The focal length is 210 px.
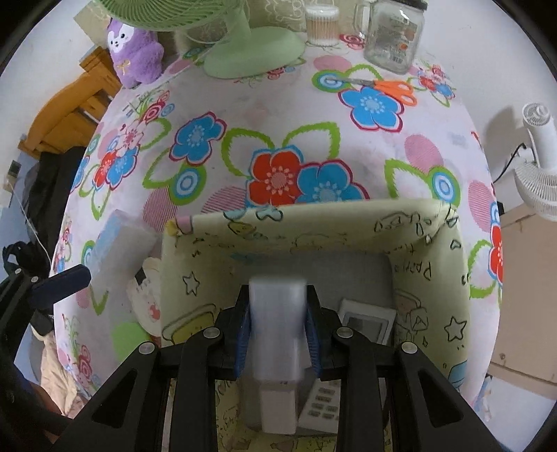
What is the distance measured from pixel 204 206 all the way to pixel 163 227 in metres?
0.054

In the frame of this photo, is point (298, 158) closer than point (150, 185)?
Yes

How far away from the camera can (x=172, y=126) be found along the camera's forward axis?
0.247 m

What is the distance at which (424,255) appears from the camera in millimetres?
100

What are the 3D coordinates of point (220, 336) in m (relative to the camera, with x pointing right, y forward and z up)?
(-0.022, 0.075, -0.038)

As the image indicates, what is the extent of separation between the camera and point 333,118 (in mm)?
209

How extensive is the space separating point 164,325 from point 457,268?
14.7 cm

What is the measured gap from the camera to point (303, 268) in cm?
17.3

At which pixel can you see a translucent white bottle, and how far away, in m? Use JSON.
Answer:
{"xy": [277, 333], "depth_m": 0.100}

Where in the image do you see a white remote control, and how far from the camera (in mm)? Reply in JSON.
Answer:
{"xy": [366, 321], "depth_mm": 137}

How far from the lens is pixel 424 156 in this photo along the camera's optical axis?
0.184m

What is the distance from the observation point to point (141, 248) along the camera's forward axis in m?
0.193

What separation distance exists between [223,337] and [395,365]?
0.068m

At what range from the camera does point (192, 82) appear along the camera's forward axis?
265 millimetres

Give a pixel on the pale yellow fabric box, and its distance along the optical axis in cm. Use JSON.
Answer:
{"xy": [313, 226], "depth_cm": 9.7}

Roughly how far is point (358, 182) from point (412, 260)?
10.1cm

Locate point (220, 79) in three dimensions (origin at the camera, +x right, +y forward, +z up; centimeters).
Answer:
(-8.5, 25.4, 24.3)

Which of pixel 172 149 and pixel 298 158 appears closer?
pixel 298 158

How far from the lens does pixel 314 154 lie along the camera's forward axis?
20.3cm

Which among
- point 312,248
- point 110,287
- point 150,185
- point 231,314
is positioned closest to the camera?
point 231,314
